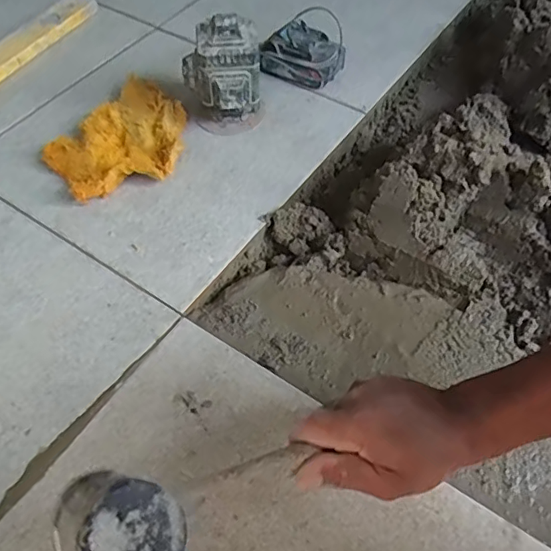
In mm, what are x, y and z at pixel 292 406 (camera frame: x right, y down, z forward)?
(16, 125, 503)

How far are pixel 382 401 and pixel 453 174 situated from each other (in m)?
0.33

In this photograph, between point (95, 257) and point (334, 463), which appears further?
point (95, 257)

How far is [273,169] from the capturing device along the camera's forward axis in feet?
2.28

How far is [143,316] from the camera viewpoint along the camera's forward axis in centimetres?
56.8

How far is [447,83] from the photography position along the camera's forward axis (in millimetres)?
858

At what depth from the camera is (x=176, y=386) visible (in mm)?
515

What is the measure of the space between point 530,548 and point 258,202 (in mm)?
450

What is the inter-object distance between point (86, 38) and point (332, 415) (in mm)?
798

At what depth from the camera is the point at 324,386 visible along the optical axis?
51.9 centimetres

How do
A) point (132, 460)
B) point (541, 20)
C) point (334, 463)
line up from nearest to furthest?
point (334, 463), point (132, 460), point (541, 20)

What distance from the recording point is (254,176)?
0.69 m

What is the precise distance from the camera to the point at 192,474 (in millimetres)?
469

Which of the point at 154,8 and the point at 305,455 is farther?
the point at 154,8

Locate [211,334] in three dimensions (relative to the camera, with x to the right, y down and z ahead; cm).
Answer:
(-6.7, 6.2, 55.5)

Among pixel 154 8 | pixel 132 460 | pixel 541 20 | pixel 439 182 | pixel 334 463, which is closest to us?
pixel 334 463

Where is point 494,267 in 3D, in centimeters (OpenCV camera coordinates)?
(24.1, -0.9, 58.2)

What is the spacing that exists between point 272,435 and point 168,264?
233 millimetres

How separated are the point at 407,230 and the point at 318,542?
1.083 ft

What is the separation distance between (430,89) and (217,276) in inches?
19.87

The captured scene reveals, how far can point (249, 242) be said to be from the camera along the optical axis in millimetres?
638

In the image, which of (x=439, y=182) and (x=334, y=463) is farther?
(x=439, y=182)

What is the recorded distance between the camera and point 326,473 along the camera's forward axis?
0.36 meters
